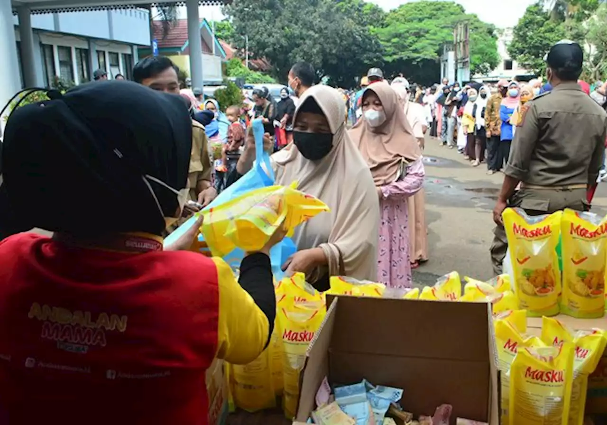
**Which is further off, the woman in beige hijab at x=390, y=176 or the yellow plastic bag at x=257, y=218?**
woman in beige hijab

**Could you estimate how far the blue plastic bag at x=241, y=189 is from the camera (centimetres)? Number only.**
274.1

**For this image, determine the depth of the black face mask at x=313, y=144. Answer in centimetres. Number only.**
304.8

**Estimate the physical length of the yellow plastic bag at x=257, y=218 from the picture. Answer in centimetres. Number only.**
30.7

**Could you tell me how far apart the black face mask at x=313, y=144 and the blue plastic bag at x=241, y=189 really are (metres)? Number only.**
0.421

